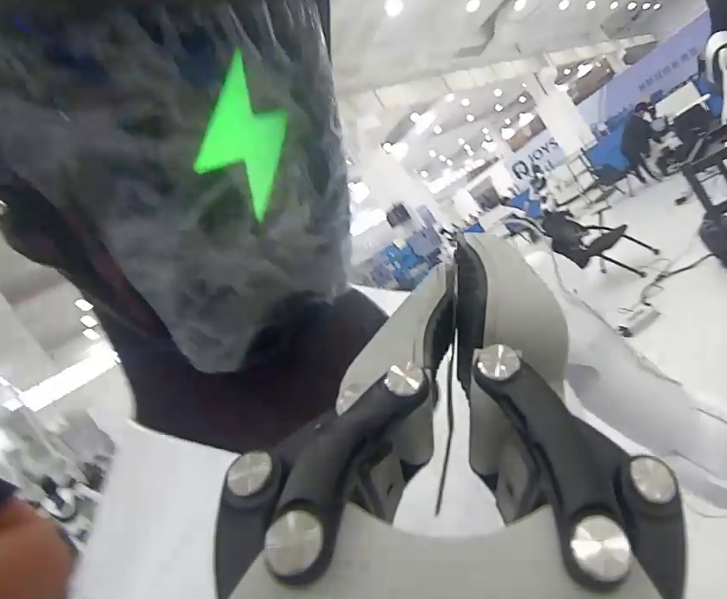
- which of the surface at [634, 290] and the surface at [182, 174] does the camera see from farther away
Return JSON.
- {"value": "surface at [634, 290]"}
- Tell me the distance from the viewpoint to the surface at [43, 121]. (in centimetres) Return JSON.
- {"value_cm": 14.1}
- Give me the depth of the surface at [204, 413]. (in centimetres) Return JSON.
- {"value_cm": 21.8}
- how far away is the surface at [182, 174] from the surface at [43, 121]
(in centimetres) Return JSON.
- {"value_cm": 4.3}
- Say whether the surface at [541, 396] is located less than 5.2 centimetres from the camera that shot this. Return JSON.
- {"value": false}
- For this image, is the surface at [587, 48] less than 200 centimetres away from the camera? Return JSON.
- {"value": false}
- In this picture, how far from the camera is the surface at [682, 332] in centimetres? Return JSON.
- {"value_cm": 210.3}
